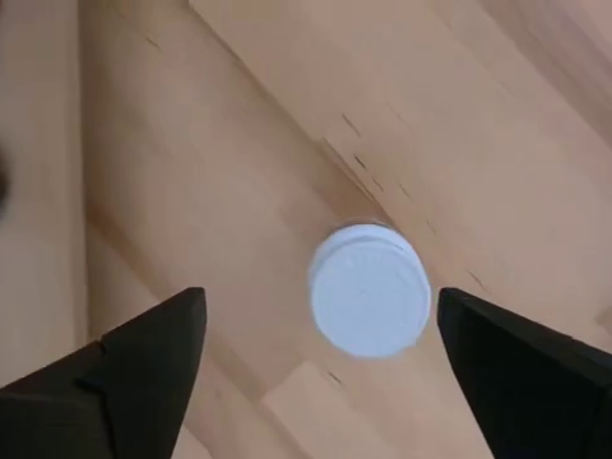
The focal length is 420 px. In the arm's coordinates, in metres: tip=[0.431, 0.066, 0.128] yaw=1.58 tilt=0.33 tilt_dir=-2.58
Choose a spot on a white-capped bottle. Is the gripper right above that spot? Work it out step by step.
White-capped bottle: at (370, 288)
Going straight down, the gripper lands at: (337, 274)
Offset right in the picture: about 0.012 m
Offset up in the picture: about -0.004 m
Picture right, in the arm's axes = (cos(yaw), sin(yaw)) = (cos(1.58), sin(1.58)) = (-0.009, 1.000)
Picture up, in the arm's axes = (-sin(yaw), cos(yaw)) = (-1.000, -0.009)
Move = offset right * picture right + offset up * picture up = 0.012 * (-0.009, 1.000) + (-0.004) * (-1.000, -0.009) = (0.004, 0.012) m
New position = tip + move = (0.431, 0.066) + (0.004, 0.012) = (0.435, 0.078) m
Length of the move = sqrt(0.004^2 + 0.012^2) = 0.013 m
Lined up (within 0.02 m)? 0.013 < 0.02, so yes
